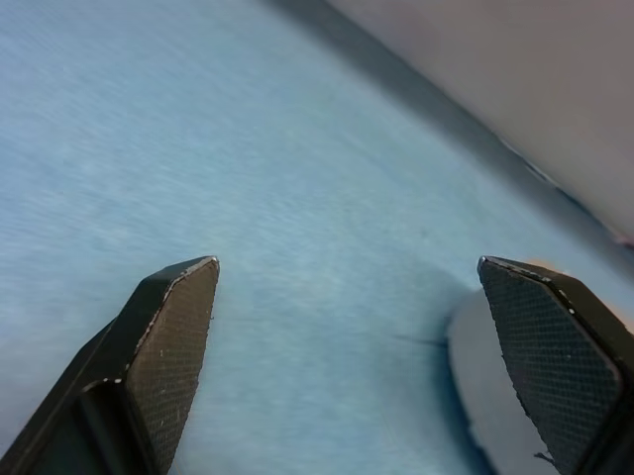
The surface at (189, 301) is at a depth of 8.3 cm.
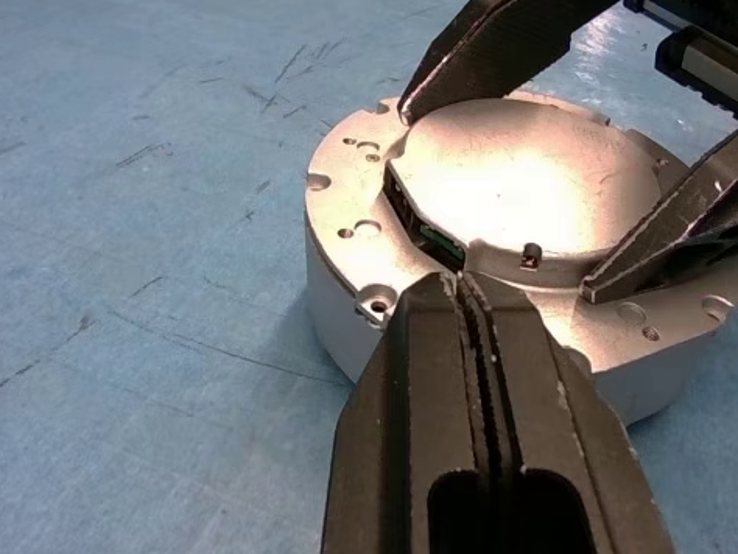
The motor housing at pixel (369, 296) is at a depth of 11.2 cm.
